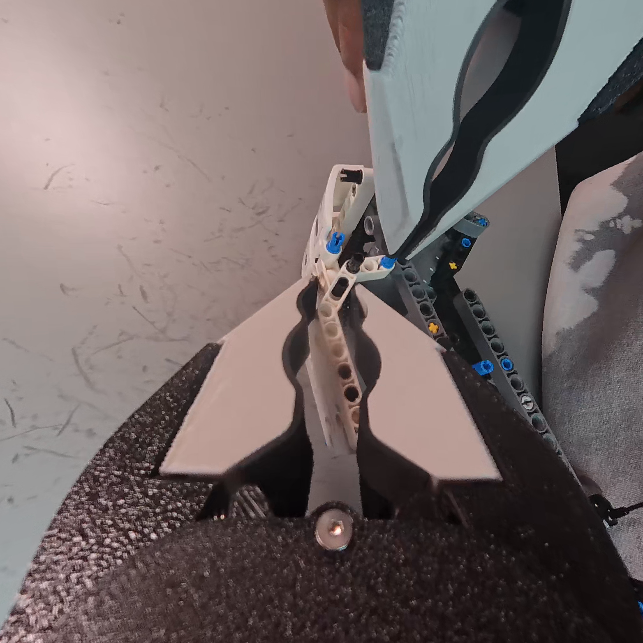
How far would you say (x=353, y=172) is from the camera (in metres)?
0.128

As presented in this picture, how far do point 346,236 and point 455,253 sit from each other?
0.165 ft

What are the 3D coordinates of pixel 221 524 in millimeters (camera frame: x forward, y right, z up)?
(53, -16, -32)

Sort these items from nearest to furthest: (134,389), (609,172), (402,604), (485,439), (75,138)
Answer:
(402,604) < (485,439) < (134,389) < (75,138) < (609,172)

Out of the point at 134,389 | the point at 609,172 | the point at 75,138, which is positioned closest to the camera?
the point at 134,389

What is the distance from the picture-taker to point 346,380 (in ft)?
0.382

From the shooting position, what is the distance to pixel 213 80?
21.8cm

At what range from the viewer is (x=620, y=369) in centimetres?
15.7

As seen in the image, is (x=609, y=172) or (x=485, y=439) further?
(x=609, y=172)

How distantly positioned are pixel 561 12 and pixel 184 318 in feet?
0.589

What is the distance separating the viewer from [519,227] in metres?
0.222

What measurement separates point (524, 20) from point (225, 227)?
0.520ft

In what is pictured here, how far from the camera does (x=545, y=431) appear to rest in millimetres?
129

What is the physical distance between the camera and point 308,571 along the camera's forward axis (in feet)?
0.157

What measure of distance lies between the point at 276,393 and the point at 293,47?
0.858 feet

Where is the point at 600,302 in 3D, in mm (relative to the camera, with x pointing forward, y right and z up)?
(180, 157, 11)

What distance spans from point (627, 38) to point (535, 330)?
6.53 inches

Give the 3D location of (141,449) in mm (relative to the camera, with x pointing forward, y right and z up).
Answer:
(69, -36, -26)

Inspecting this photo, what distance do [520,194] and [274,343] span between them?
226 mm

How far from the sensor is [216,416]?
7.6 centimetres

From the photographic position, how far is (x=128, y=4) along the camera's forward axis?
222 millimetres

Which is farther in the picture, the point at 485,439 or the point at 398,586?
the point at 485,439
